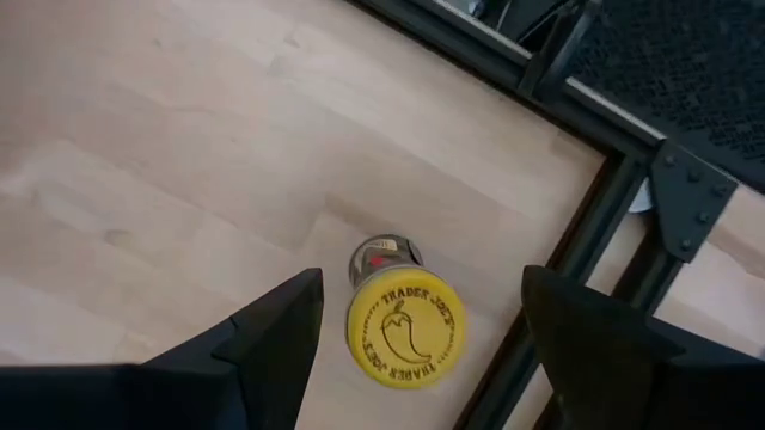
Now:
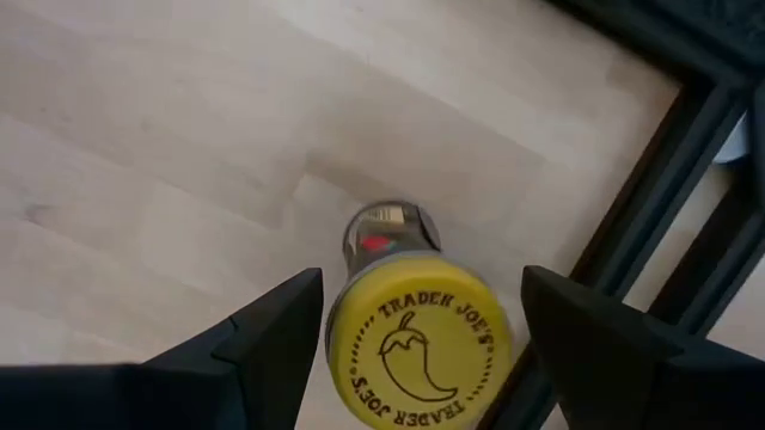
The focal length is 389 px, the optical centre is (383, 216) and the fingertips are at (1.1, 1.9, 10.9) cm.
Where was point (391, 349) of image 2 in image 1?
[388, 325]
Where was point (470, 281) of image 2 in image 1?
[439, 282]
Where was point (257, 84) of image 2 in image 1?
[290, 144]
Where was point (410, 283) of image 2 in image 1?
[401, 282]
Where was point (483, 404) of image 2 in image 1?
[448, 366]
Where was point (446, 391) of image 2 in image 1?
[424, 356]
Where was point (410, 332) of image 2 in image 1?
[401, 314]
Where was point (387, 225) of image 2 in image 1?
[385, 250]
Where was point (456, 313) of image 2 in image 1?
[430, 303]
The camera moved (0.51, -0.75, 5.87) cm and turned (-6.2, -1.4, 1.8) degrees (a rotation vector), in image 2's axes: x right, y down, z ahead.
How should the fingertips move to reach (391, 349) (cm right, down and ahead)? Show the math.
Match in image 1: (388, 325)
Lens distortion: small
With the camera's turn undone = (388, 325) rotated by (6.2, 1.4, -1.8) degrees = (400, 280)
Disparity in y = 280 - 349 = -69 px
Pixels from centre = 280 - 216 = 64 px
Depth = (focal length * move down - pixels from centre * move ahead) / disparity = (389 * (-0.75) - 64 * 5.87) / (-69) = (-291.75 - 375.68) / (-69) = -667.43 / (-69) = 9.7 cm
Right of the camera = (x - centre x) * depth / focal length = (391 - 383) * 9.7 / 389 = 0.2 cm
Down from the camera = (y - centre y) * depth / focal length = (349 - 216) * 9.7 / 389 = 3.3 cm
Offset = (right, down, depth) - fingertips = (0.2, 3.3, 9.7) - (1.1, 1.9, 10.9) = (-0.9, 1.4, -1.2) cm
Between the fingers? yes
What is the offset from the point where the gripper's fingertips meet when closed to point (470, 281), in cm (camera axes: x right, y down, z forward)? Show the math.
Match in image 1: (439, 282)
Lens distortion: small
With the camera's turn undone = (439, 282) rotated by (6.2, 1.4, -1.8) degrees = (449, 238)
Disparity in y = 238 - 281 = -43 px
Pixels from centre = 238 - 216 = 22 px
Depth = (focal length * move down - pixels from centre * move ahead) / disparity = (389 * (-0.75) - 22 * 5.87) / (-43) = (-291.75 - 129.14) / (-43) = -420.89 / (-43) = 9.8 cm
Right of the camera = (x - centre x) * depth / focal length = (470 - 383) * 9.8 / 389 = 2.2 cm
Down from the camera = (y - centre y) * depth / focal length = (281 - 216) * 9.8 / 389 = 1.6 cm
Offset = (right, down, depth) - fingertips = (2.2, 1.6, 9.8) - (1.1, 1.9, 10.9) = (1.1, -0.3, -1.1) cm
Between the fingers? yes
